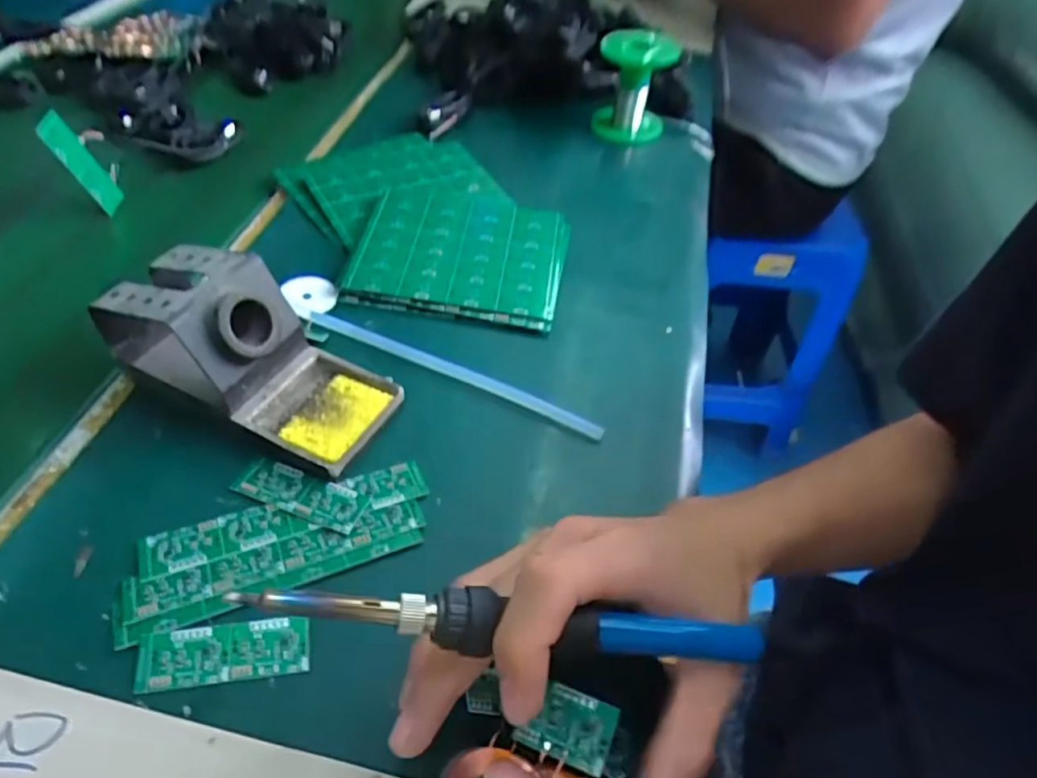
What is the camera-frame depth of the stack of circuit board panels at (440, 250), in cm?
46.2
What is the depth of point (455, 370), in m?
0.39
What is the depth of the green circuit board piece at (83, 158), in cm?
47.6
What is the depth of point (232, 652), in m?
0.28
